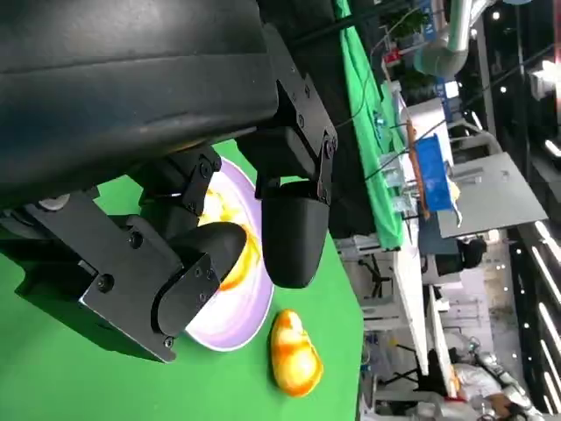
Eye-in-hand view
**Give me the longest visible dimension of the loose bread.**
0.095 m.

**open gripper how much for the loose bread?**
0.058 m.

**In three-dimensional space, how far apart are the plate at x=230, y=325 and the loose bread at x=294, y=354?**
0.099 m.

**please estimate depth for the plate**
0.362 m.

